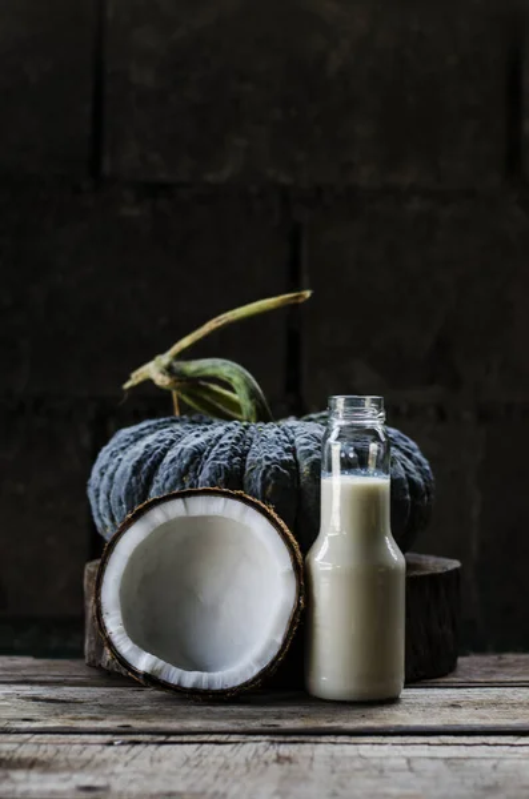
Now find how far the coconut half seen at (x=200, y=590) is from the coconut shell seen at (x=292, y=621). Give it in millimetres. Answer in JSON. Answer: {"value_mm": 74}
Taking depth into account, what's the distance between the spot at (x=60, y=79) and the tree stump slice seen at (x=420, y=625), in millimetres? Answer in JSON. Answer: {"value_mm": 491}
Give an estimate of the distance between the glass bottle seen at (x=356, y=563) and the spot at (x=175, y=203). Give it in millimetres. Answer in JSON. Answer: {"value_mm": 399}
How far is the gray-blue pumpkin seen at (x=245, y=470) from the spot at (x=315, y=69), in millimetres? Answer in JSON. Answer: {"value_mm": 383}
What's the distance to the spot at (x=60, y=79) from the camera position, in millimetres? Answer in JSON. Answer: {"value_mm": 1225}
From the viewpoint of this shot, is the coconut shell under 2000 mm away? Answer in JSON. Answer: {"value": true}
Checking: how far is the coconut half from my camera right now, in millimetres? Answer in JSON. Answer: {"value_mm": 973}
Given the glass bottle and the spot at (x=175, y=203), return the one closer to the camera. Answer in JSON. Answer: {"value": "glass bottle"}
